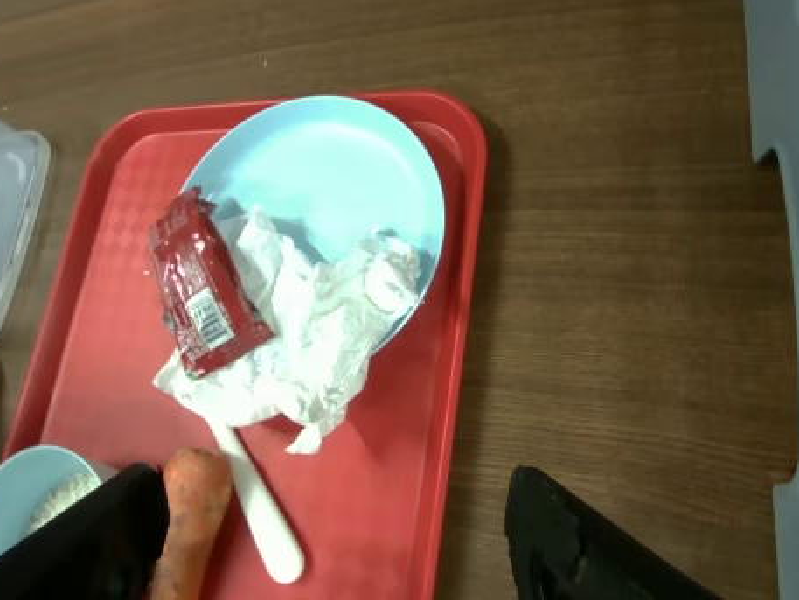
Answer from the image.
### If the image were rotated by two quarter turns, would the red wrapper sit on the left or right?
Right.

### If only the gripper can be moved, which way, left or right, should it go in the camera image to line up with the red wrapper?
Left.

